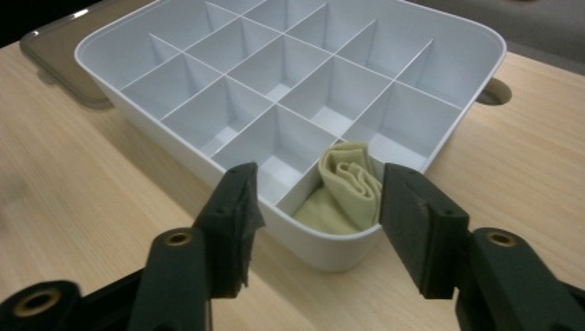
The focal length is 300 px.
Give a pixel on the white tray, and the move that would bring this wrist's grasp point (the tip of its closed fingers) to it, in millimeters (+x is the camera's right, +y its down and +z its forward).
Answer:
[476,42], offset (144, -109, 134)

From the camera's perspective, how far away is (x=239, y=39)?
328 mm

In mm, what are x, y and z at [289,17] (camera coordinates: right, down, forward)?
(-3, -176, 355)

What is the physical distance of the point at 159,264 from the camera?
0.197 feet

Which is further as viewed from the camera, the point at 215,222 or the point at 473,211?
the point at 473,211

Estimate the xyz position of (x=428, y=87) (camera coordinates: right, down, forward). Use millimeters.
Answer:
(135, -77, 297)

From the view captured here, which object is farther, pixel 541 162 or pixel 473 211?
pixel 541 162

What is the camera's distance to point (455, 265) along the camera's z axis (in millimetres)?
71

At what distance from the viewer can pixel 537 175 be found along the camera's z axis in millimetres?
256

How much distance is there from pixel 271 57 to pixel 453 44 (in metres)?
0.167

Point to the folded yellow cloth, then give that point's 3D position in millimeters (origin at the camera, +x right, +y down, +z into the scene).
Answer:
[348,189], at (34, 15, 183)

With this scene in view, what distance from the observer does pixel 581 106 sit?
0.299 meters

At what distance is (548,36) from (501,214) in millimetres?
1256

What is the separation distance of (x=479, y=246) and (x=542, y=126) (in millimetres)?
307

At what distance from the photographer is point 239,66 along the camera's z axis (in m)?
0.280

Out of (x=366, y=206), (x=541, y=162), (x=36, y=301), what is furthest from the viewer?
(x=541, y=162)

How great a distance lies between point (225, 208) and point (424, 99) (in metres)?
0.215

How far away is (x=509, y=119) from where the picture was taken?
0.966 feet

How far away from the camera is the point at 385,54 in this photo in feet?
1.007
